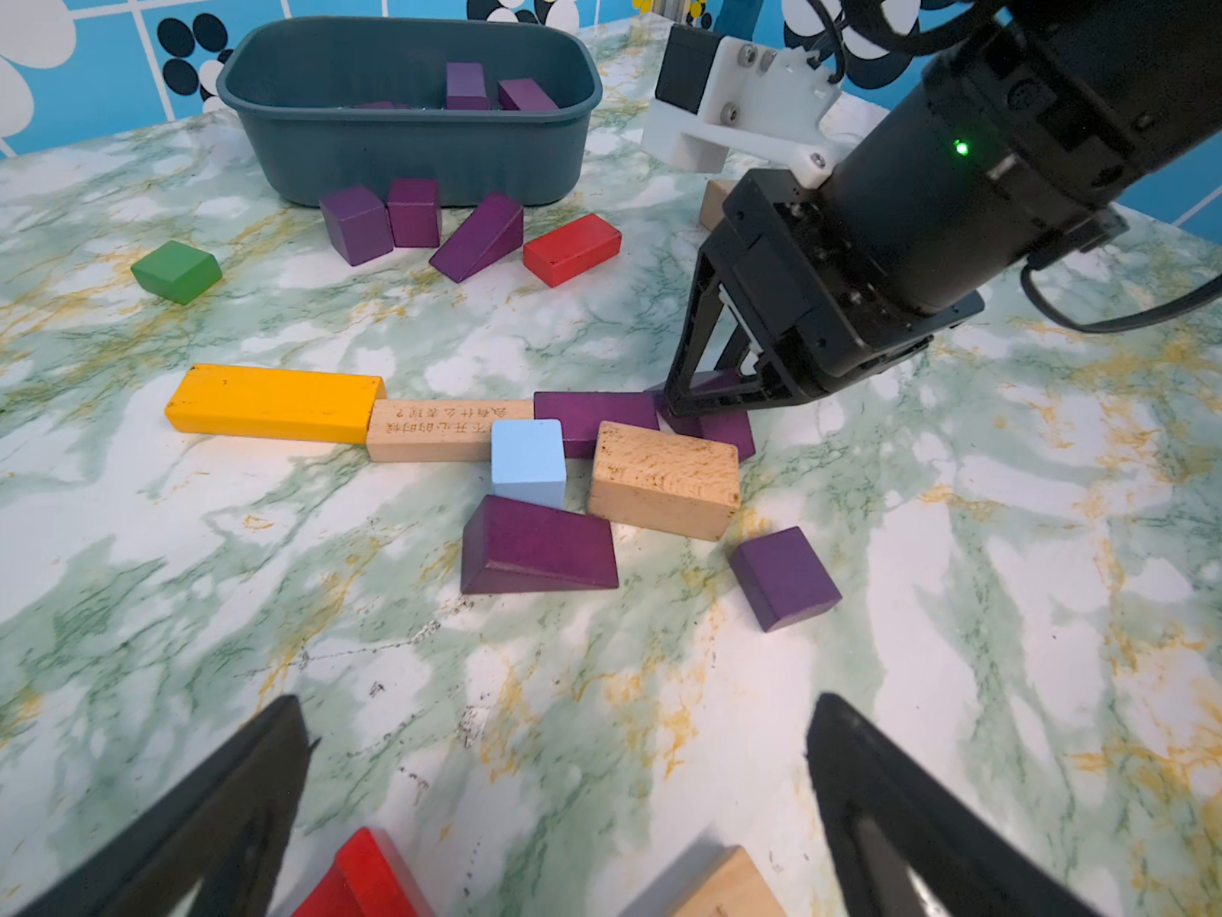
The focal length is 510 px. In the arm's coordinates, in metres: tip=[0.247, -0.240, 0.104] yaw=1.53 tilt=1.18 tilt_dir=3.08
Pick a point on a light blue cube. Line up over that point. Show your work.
Light blue cube: at (528, 465)
Going straight down, the gripper lands at: (530, 799)
Error right in the picture ≈ -0.004 m
Error up in the picture ≈ 0.102 m
Picture right, in the arm's axes = (cos(yaw), sin(yaw)) = (cos(1.53), sin(1.53)) = (0.041, 0.999)
Picture up, in the arm's axes = (-sin(yaw), cos(yaw)) = (-0.999, 0.041)
Move = error right × picture right + error up × picture up = -0.004 × (0.041, 0.999) + 0.102 × (-0.999, 0.041) = (-0.102, 0.000) m
New position = tip + move = (0.247, -0.240) + (-0.102, 0.000) = (0.145, -0.240) m
Distance to move = √((-0.102)² + 0.000²) = 0.102 m
Lined up to begin with (within 0.02 m)? 0.102 ≥ 0.02, so no
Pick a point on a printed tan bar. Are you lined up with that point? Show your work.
Printed tan bar: at (441, 428)
Going straight down, the gripper lands at: (530, 799)
Error right in the picture ≈ -0.043 m
Error up in the picture ≈ 0.130 m
Picture right, in the arm's axes = (cos(yaw), sin(yaw)) = (cos(1.53), sin(1.53)) = (0.041, 0.999)
Picture up, in the arm's axes = (-sin(yaw), cos(yaw)) = (-0.999, 0.041)
Move = error right × picture right + error up × picture up = -0.043 × (0.041, 0.999) + 0.130 × (-0.999, 0.041) = (-0.132, -0.038) m
New position = tip + move = (0.247, -0.240) + (-0.132, -0.038) = (0.115, -0.278) m
Distance to move = √((-0.132)² + (-0.038)²) = 0.137 m
Lined up (within 0.02 m)? 0.137 ≥ 0.02, so no
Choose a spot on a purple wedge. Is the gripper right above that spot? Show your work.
Purple wedge: at (535, 548)
Going straight down, the gripper lands at: (530, 799)
Error right in the picture ≈ 0.000 m
Error up in the picture ≈ 0.074 m
Picture right, in the arm's axes = (cos(yaw), sin(yaw)) = (cos(1.53), sin(1.53)) = (0.041, 0.999)
Picture up, in the arm's axes = (-sin(yaw), cos(yaw)) = (-0.999, 0.041)
Move = error right × picture right + error up × picture up = 0.000 × (0.041, 0.999) + 0.074 × (-0.999, 0.041) = (-0.074, 0.003) m
New position = tip + move = (0.247, -0.240) + (-0.074, 0.003) = (0.173, -0.237) m
Distance to move = √((-0.074)² + 0.003²) = 0.074 m
Lined up (within 0.02 m)? 0.074 ≥ 0.02, so no
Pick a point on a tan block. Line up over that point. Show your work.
Tan block: at (662, 477)
Going straight down, the gripper lands at: (530, 799)
Error right in the picture ≈ 0.051 m
Error up in the picture ≈ 0.100 m
Picture right, in the arm's axes = (cos(yaw), sin(yaw)) = (cos(1.53), sin(1.53)) = (0.041, 0.999)
Picture up, in the arm's axes = (-sin(yaw), cos(yaw)) = (-0.999, 0.041)
Move = error right × picture right + error up × picture up = 0.051 × (0.041, 0.999) + 0.100 × (-0.999, 0.041) = (-0.098, 0.055) m
New position = tip + move = (0.247, -0.240) + (-0.098, 0.055) = (0.149, -0.185) m
Distance to move = √((-0.098)² + 0.055²) = 0.112 m
Lined up to begin with (within 0.02 m)? 0.112 ≥ 0.02, so no
